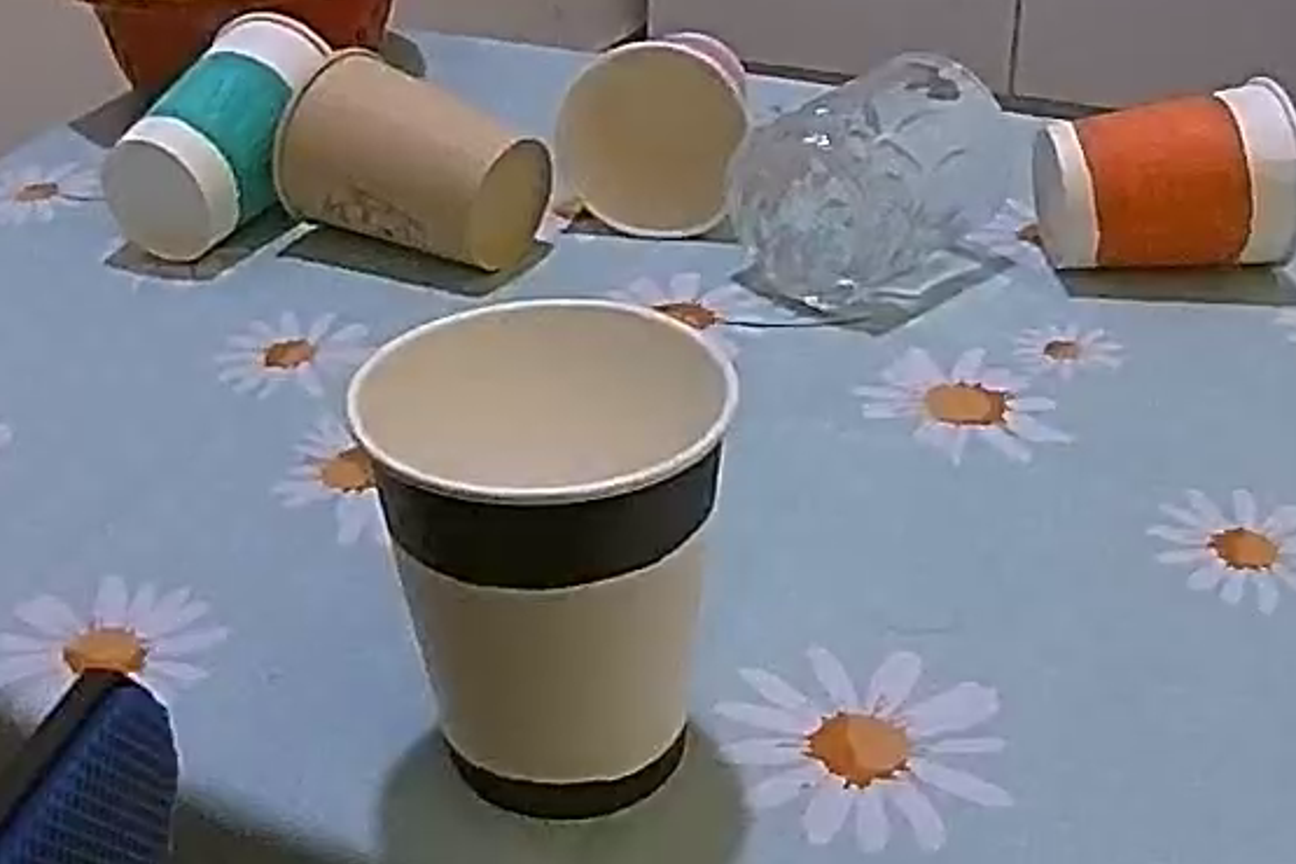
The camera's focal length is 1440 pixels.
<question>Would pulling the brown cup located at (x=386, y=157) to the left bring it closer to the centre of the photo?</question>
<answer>no</answer>
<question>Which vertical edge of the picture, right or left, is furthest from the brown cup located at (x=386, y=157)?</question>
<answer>right</answer>
